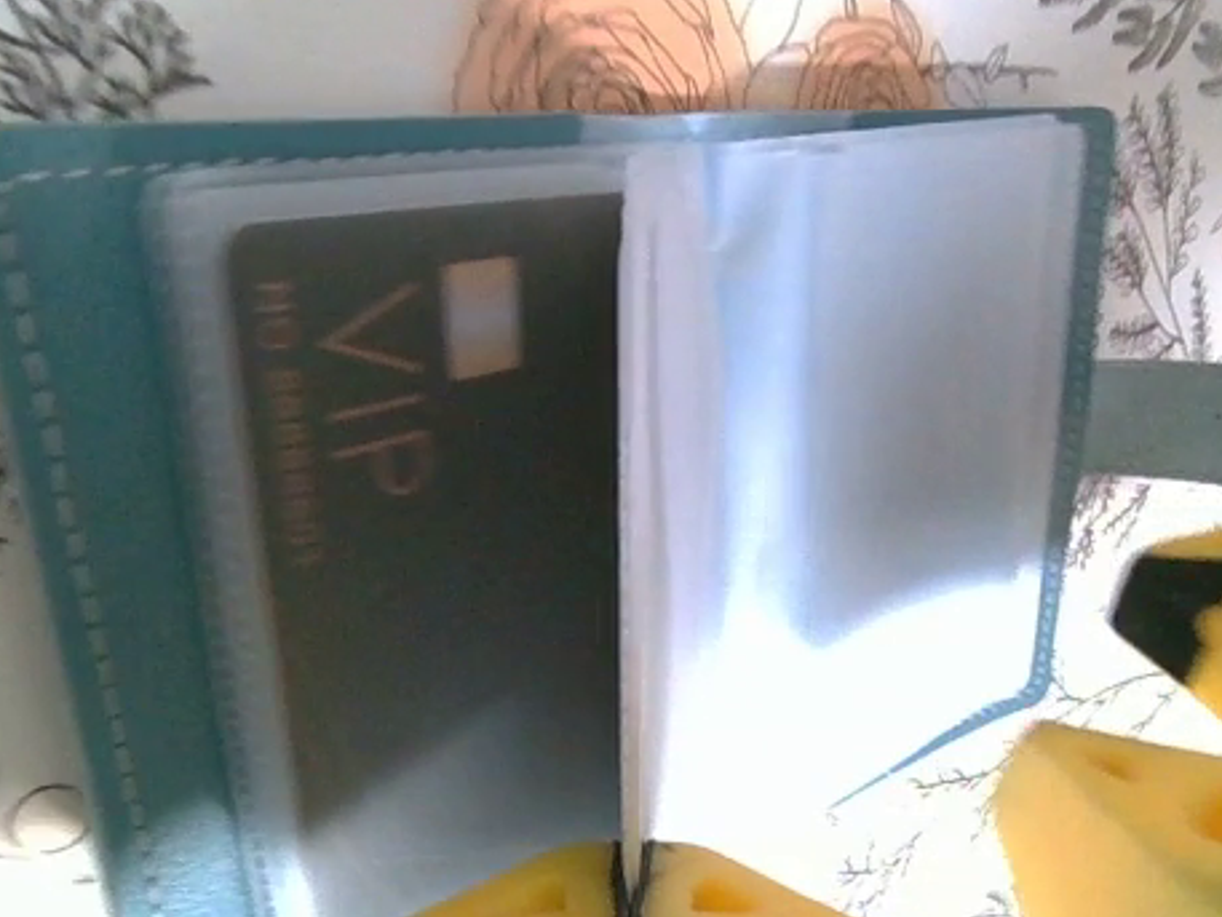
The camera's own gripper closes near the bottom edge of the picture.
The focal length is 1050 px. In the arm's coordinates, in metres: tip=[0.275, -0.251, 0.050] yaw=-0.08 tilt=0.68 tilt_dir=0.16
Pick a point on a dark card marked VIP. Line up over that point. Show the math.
Dark card marked VIP: at (407, 541)
Where the gripper would land: (463, 771)
Error right in the picture ≈ -0.004 m
Error up in the picture ≈ 0.028 m
Picture right, in the arm's axes = (cos(yaw), sin(yaw)) = (cos(-0.08), sin(-0.08)) = (0.997, -0.080)
Picture up, in the arm's axes = (-sin(yaw), cos(yaw)) = (0.080, 0.997)
Move = error right × picture right + error up × picture up = -0.004 × (0.997, -0.080) + 0.028 × (0.080, 0.997) = (-0.002, 0.028) m
New position = tip + move = (0.275, -0.251) + (-0.002, 0.028) = (0.273, -0.223) m
Length of the move = √((-0.002)² + 0.028²) = 0.028 m
Lined up already (within 0.02 m)? 0.028 ≥ 0.02, so no
